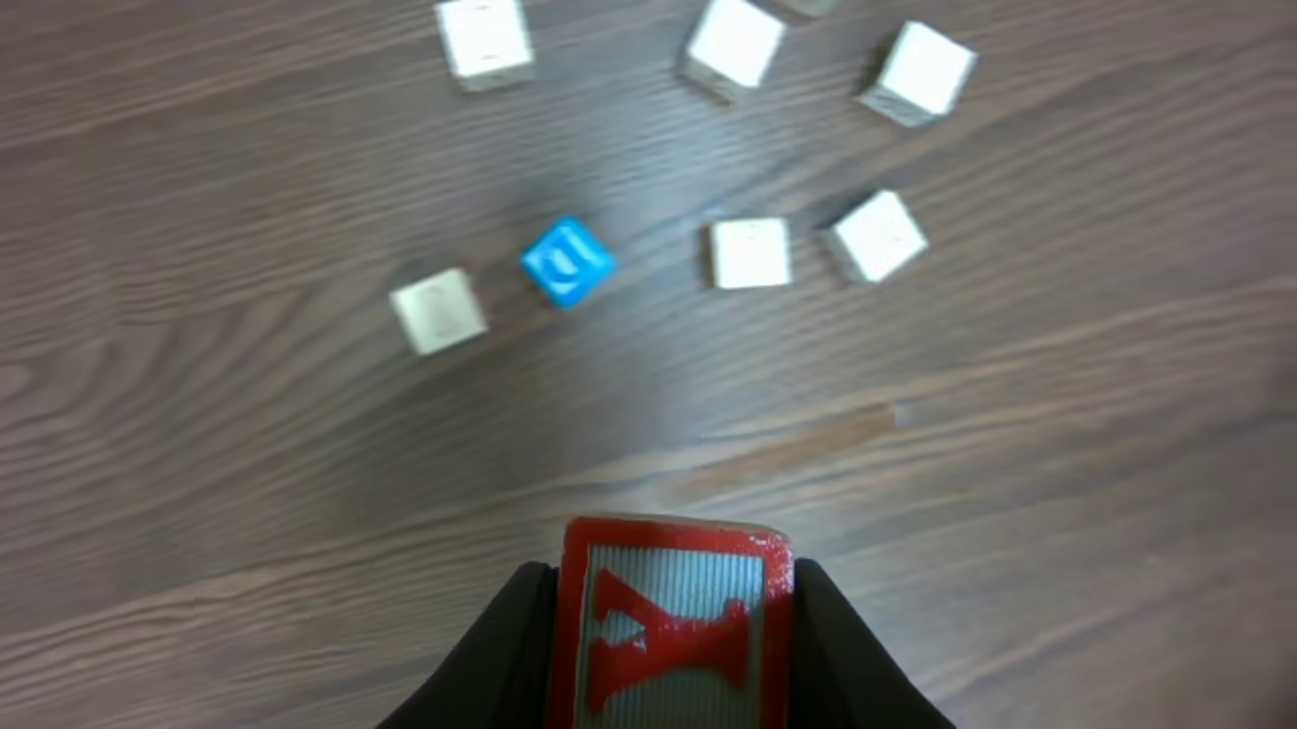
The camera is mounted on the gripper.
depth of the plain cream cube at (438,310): 28.1 centimetres.
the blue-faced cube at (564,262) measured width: 3.3 centimetres.
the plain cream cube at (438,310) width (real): 3.5 centimetres.
